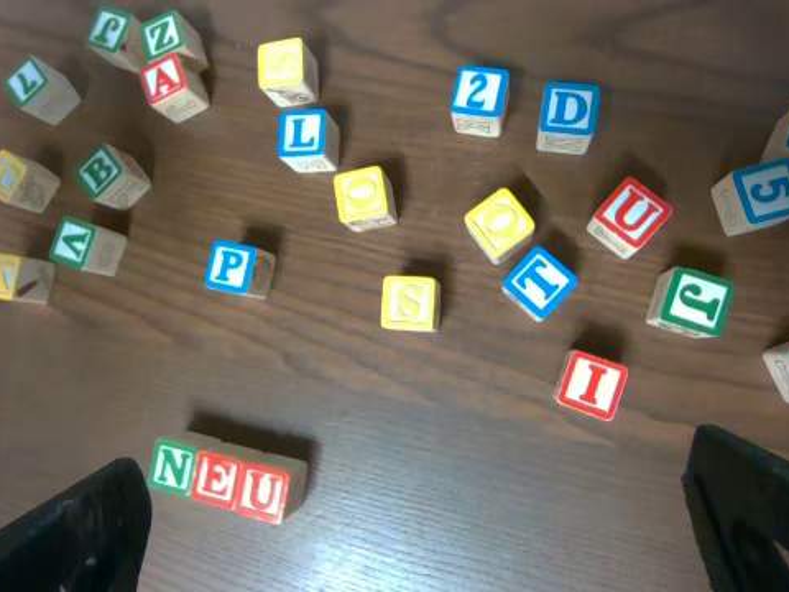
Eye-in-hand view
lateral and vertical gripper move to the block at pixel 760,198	0.18 m right / 0.00 m up
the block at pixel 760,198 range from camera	0.27 m
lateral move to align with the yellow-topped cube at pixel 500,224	0.06 m right
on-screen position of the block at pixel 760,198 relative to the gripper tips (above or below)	above
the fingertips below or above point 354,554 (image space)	above
